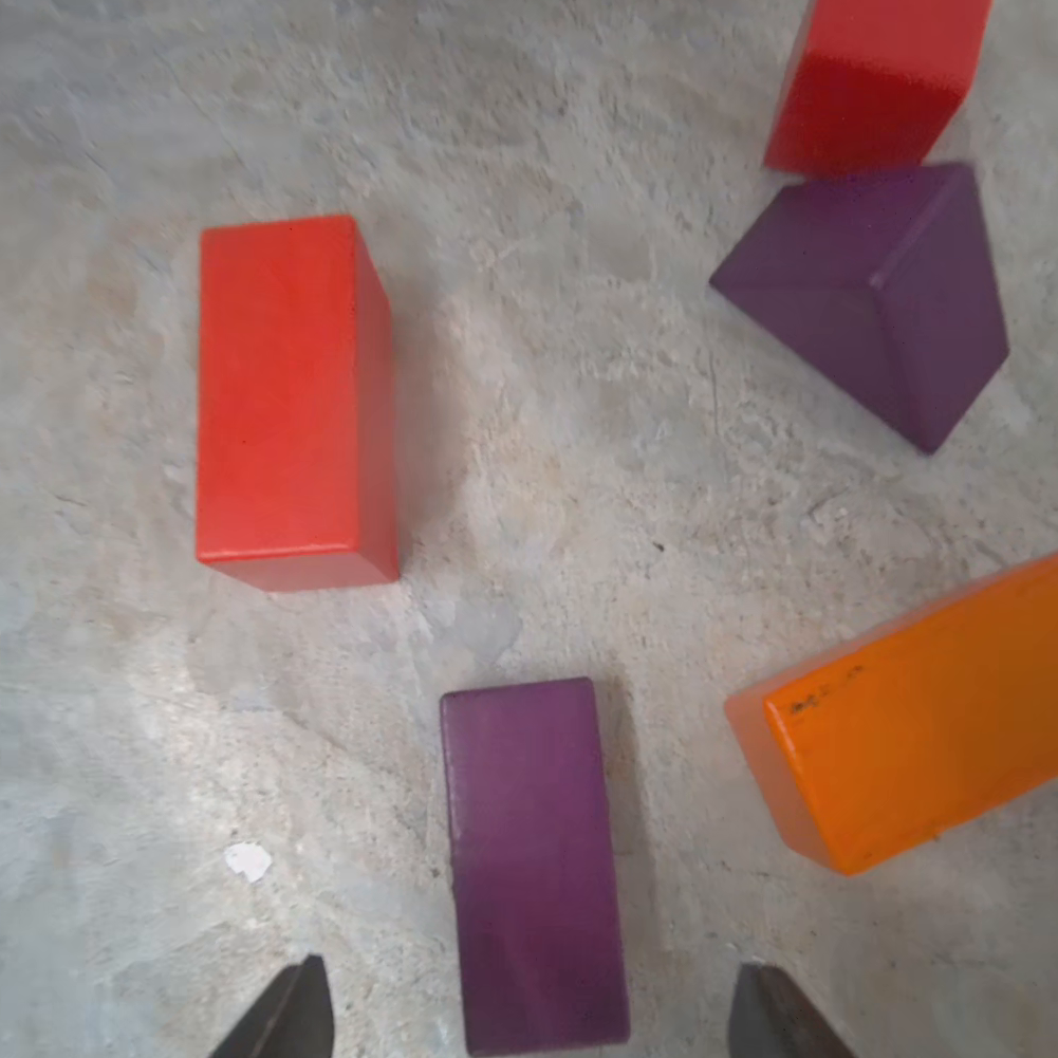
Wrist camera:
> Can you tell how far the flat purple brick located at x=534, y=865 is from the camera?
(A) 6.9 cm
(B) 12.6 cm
B
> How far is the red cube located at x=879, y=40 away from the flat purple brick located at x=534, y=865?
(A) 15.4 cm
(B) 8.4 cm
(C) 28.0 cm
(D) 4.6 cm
A
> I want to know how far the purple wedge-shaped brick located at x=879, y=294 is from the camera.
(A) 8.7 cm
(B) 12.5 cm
B
